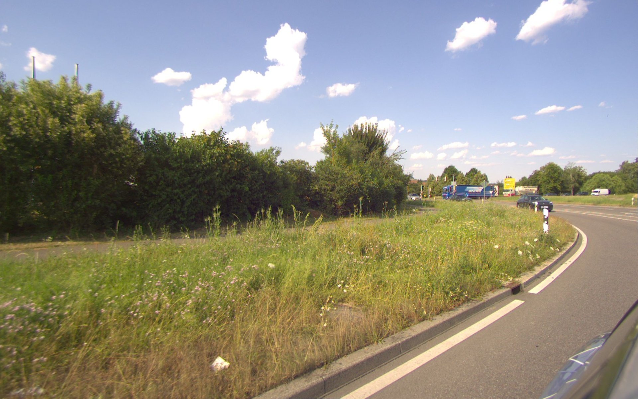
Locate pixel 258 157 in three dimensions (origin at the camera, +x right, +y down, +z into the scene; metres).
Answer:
(-2.33, -1.54, 13.72)

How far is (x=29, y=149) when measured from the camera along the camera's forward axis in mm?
7448

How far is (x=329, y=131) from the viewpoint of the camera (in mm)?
18715

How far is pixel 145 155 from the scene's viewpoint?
30.3ft

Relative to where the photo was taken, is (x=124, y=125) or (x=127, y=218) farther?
(x=127, y=218)

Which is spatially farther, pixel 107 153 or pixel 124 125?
pixel 124 125

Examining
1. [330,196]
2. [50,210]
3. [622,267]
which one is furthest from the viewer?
[330,196]

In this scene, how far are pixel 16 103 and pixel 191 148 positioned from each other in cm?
447

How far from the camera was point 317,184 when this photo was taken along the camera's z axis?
1675 centimetres

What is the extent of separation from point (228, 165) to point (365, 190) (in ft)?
26.4

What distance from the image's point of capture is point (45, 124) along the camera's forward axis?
7.45 metres

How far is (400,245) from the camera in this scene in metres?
6.77

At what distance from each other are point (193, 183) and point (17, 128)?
4.47 meters

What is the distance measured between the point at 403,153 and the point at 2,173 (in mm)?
22944

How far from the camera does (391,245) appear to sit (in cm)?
679

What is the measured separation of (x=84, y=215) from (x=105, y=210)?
0.61 metres

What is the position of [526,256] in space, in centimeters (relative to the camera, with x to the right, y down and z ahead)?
(443, 122, 691)

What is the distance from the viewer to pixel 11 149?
7179 millimetres

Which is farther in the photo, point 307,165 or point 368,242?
point 307,165

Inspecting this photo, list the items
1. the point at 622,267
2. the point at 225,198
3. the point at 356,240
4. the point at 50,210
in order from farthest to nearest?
the point at 225,198 > the point at 50,210 > the point at 622,267 > the point at 356,240

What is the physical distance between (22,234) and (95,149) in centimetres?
291

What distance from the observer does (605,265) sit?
716 centimetres

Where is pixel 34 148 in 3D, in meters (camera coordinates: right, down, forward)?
(-6.57, -1.05, 7.73)
